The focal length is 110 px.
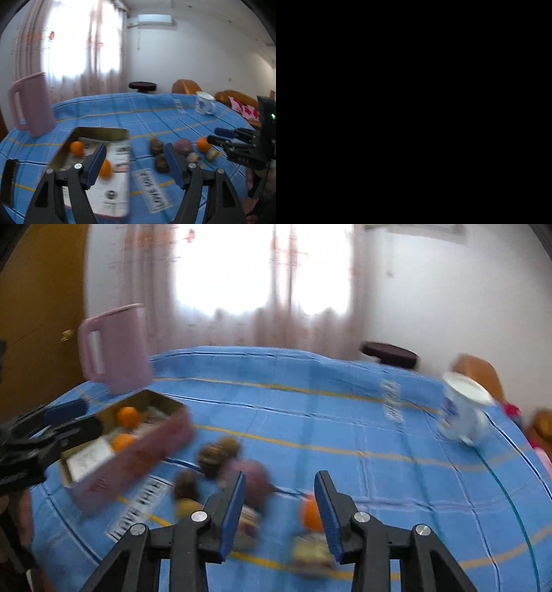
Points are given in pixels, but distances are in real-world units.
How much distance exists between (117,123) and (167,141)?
176mm

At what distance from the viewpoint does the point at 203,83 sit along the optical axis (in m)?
2.157

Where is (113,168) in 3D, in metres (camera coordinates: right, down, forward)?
(-0.044, 0.104, 0.197)

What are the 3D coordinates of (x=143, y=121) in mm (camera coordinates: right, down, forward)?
(30, 15, 374)

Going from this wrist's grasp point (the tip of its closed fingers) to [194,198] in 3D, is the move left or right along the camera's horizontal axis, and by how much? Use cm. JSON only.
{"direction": "right", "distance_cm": 3.5}

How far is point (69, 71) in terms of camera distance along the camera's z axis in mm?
957

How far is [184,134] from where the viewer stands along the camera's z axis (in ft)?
1.026

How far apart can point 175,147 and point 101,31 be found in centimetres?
179.7

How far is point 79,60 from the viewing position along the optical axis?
1031 millimetres

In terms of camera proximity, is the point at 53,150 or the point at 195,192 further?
the point at 53,150

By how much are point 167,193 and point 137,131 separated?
20.5cm

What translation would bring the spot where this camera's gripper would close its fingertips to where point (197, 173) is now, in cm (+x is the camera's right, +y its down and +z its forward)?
(4.7, 0.7, -7.0)

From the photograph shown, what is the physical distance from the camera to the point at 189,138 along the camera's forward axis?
0.295 metres

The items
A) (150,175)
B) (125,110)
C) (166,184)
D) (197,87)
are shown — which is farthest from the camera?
(197,87)

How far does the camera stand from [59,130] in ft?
0.982

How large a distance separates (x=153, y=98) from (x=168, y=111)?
92 mm

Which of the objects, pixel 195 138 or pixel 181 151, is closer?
pixel 181 151

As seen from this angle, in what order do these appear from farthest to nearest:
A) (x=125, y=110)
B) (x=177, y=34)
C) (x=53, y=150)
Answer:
(x=177, y=34)
(x=125, y=110)
(x=53, y=150)

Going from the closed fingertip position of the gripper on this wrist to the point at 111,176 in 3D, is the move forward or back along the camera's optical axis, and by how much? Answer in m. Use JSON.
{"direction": "forward", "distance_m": 0.045}

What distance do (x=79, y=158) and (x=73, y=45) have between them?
1279 millimetres

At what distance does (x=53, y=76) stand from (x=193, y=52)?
2.764 meters

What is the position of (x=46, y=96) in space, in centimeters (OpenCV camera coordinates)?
(-31.4, -7.5, 27.2)

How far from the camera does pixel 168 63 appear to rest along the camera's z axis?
219.9cm

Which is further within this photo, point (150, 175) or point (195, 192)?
point (150, 175)

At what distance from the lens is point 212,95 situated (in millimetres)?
2197

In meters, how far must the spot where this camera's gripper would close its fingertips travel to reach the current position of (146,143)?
0.150

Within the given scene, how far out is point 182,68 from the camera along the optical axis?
2162 mm
